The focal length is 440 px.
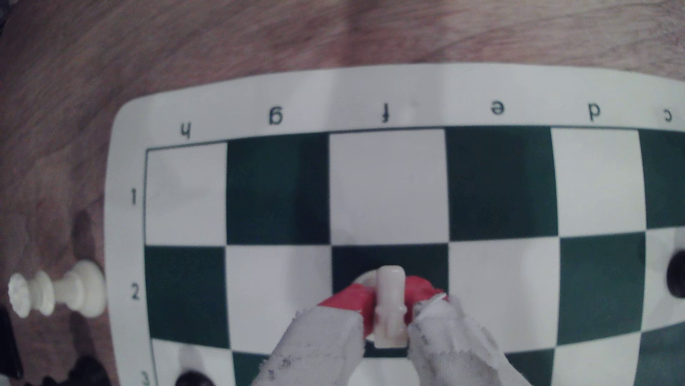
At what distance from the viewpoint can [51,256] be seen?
16.3 cm

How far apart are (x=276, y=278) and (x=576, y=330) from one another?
0.344ft

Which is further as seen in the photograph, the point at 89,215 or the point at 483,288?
the point at 89,215

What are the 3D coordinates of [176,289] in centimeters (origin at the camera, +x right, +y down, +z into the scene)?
(-6.8, 3.3, 15.0)

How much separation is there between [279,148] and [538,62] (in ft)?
0.319

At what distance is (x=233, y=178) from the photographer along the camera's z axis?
0.150m

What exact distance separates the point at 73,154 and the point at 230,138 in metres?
0.091

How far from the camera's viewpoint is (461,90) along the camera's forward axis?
14.1 centimetres

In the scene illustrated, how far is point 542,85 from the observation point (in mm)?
137

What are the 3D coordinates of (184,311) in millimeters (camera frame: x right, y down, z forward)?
(-65, 41, 148)

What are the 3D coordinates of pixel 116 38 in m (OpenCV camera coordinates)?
(-0.118, -0.080, 0.168)

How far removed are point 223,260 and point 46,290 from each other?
0.078 metres

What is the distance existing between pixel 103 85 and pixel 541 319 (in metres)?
0.206

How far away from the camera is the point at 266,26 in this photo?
155 millimetres

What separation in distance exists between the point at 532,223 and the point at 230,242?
103 mm

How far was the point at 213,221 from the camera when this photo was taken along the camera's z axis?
0.150m

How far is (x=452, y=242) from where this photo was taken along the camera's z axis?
13.7 cm

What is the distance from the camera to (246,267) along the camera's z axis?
14.6 centimetres

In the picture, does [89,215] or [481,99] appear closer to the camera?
[481,99]

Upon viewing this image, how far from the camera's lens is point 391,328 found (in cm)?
10.1
